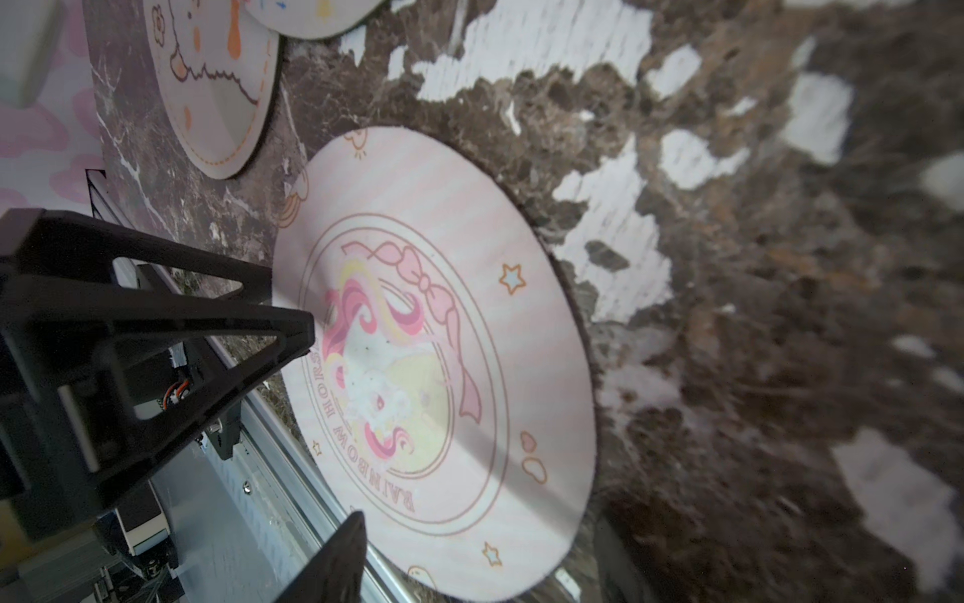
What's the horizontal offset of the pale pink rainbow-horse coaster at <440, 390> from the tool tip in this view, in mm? 15 mm left
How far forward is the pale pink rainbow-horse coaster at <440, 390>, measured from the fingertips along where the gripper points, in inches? 1.4 in
